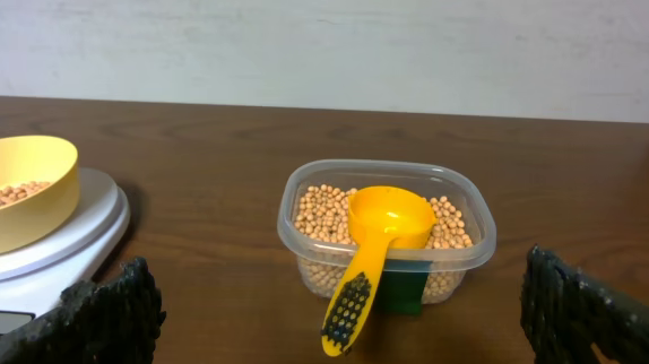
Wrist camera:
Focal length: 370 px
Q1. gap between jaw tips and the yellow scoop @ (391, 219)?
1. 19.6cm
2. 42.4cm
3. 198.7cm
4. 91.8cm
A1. 1. 19.6cm

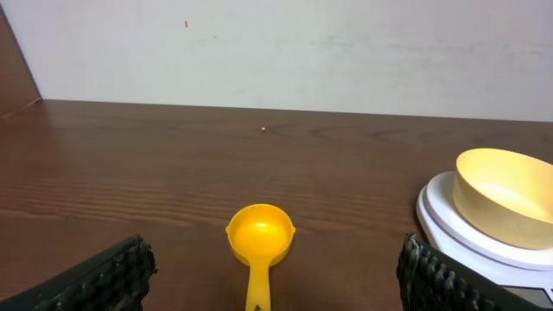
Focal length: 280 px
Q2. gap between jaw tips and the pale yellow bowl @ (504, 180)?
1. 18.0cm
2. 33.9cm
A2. 2. 33.9cm

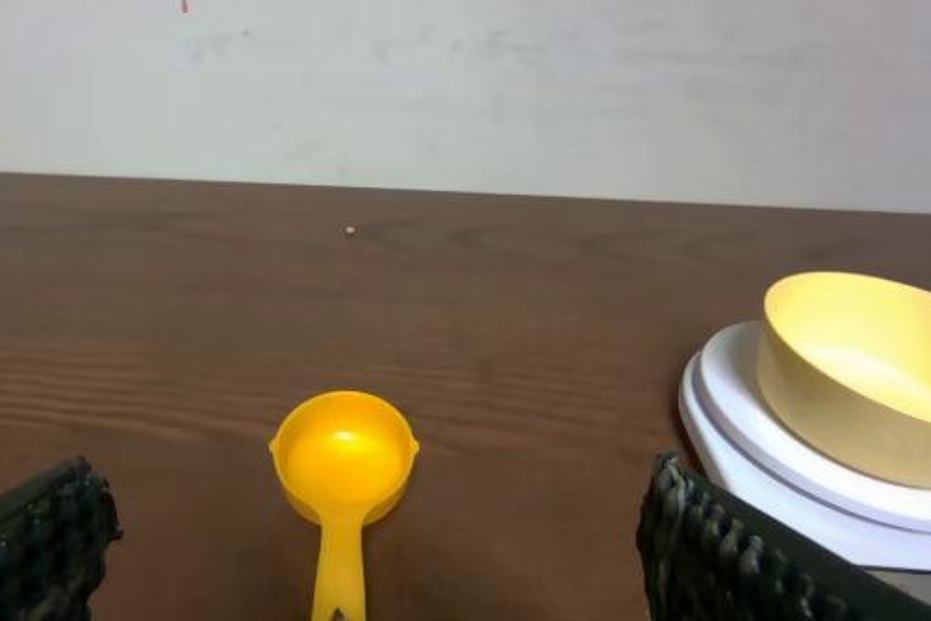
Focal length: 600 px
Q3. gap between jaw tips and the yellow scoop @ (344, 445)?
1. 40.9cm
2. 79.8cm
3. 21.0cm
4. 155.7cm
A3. 3. 21.0cm

